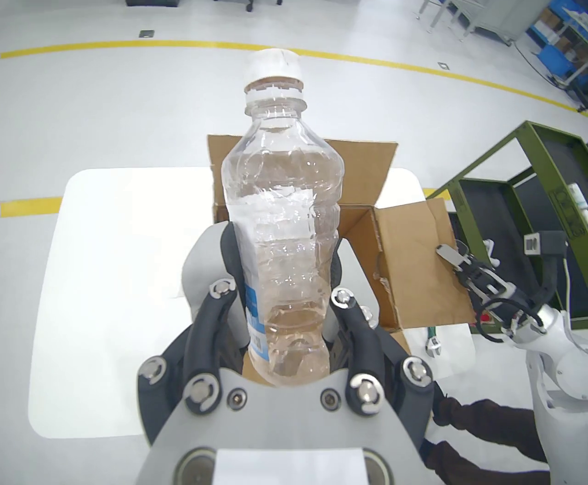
Is it the case that the spot at pixel x=92, y=366 lies farther from the camera than the spot at pixel x=497, y=41? Write 1 for yes and 0 for no.
=> 0
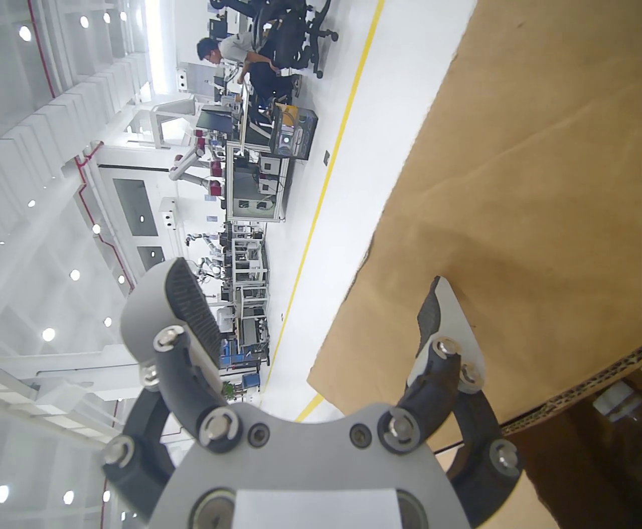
Is it the case that the spot at pixel x=263, y=267 lies farther from the camera than the spot at pixel x=463, y=389? Write 1 for yes and 0 for no.
=> 1
